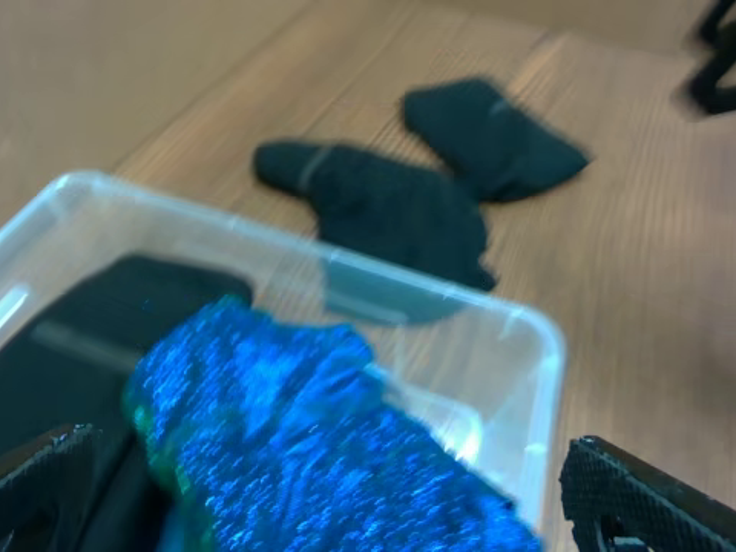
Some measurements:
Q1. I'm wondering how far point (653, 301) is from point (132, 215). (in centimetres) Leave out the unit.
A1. 48.2

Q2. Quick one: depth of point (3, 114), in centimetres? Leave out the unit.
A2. 44.1

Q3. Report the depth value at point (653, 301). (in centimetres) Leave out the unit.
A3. 50.0

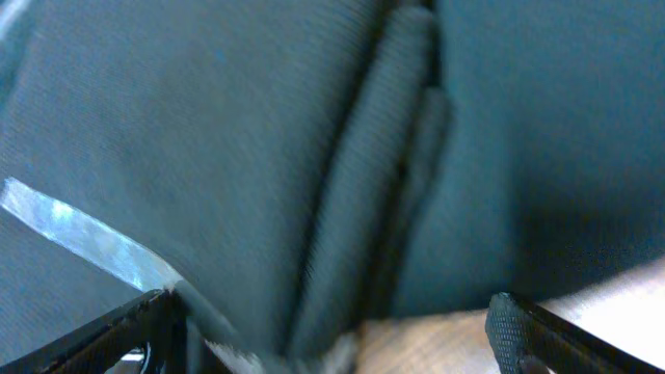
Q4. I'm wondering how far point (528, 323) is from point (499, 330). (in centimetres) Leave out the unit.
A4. 1.5

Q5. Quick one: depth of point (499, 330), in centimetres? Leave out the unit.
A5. 9.0

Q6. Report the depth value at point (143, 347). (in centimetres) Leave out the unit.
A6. 8.2

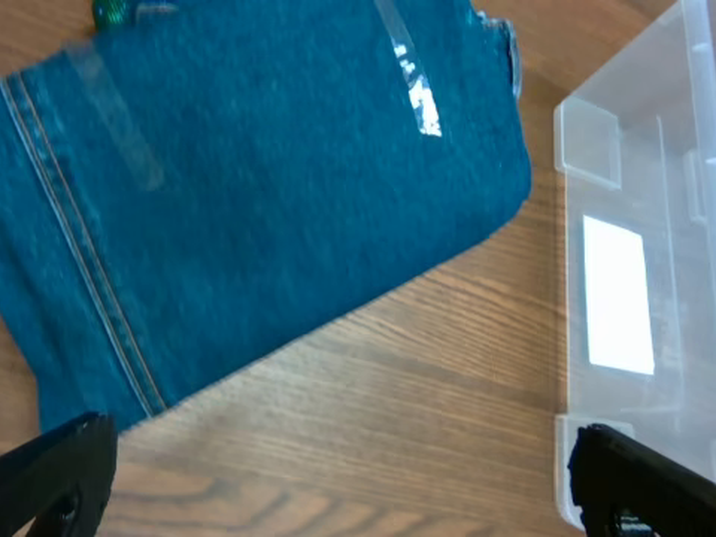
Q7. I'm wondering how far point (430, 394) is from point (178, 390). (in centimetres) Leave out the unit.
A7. 16.5

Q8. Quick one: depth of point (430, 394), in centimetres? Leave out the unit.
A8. 31.9

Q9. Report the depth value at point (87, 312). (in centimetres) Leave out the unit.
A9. 21.4

